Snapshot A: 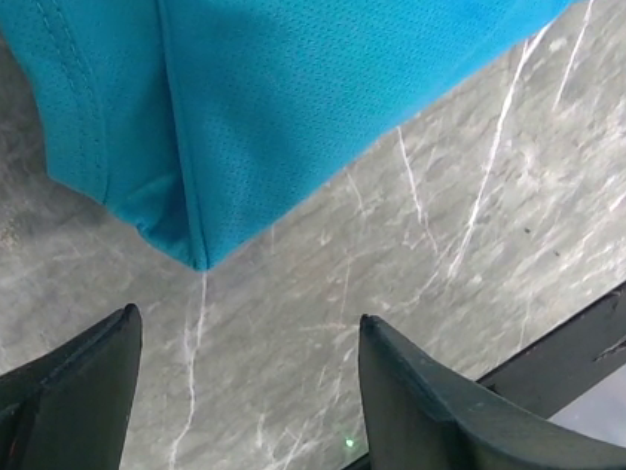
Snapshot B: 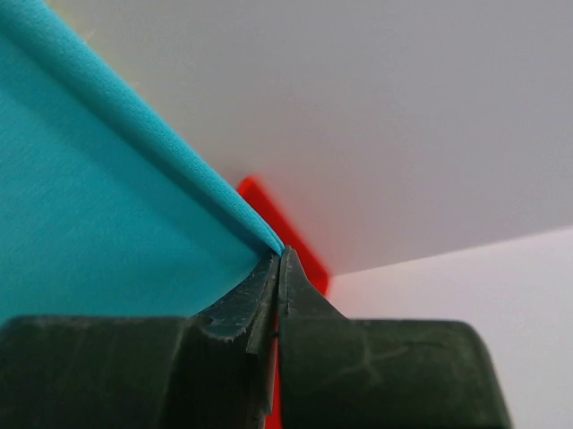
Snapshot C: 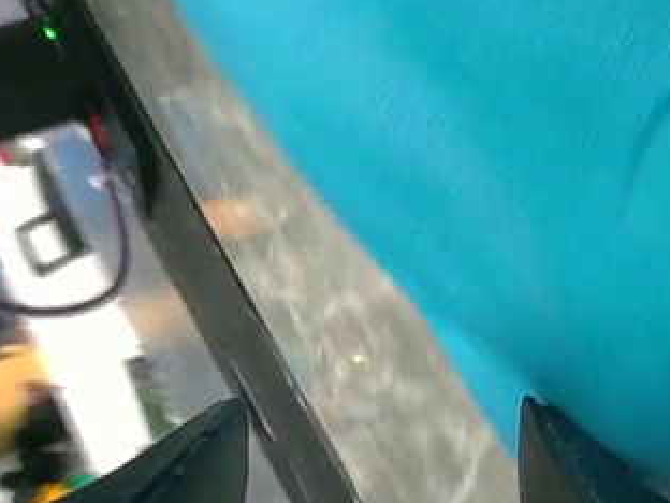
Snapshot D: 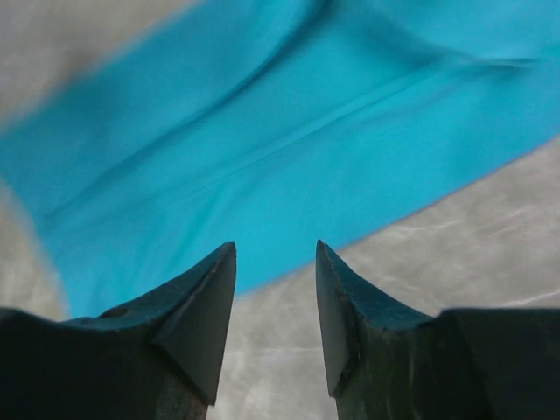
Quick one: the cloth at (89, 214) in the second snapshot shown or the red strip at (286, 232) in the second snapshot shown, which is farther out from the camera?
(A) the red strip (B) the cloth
(A)
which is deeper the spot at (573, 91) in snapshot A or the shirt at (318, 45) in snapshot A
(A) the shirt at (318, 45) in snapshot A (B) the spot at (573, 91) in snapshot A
(B)
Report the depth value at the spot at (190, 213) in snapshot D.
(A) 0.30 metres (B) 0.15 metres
(A)
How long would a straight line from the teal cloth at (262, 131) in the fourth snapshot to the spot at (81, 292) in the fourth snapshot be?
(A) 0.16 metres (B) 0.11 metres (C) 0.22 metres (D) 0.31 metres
(C)
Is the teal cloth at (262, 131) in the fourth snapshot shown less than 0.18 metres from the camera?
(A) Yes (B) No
(B)
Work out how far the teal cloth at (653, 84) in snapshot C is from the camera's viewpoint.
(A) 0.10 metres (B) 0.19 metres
(A)
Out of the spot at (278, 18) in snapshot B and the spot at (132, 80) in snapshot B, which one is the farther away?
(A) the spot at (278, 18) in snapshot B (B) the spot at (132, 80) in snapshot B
(B)
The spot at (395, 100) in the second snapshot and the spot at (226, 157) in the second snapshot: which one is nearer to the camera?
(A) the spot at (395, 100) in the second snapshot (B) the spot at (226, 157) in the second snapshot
(A)
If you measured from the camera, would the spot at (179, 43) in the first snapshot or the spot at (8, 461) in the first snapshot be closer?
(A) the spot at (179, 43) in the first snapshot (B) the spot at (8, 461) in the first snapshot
(B)
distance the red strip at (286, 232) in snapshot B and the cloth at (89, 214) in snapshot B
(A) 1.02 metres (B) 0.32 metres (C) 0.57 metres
(C)
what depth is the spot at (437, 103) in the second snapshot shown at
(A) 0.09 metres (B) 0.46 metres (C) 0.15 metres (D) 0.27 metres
(B)
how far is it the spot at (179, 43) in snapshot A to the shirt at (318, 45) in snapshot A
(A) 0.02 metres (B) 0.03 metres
(B)
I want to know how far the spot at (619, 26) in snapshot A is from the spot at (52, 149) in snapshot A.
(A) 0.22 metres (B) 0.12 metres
(A)
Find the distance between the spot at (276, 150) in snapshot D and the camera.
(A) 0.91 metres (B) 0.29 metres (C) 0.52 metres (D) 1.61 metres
(B)
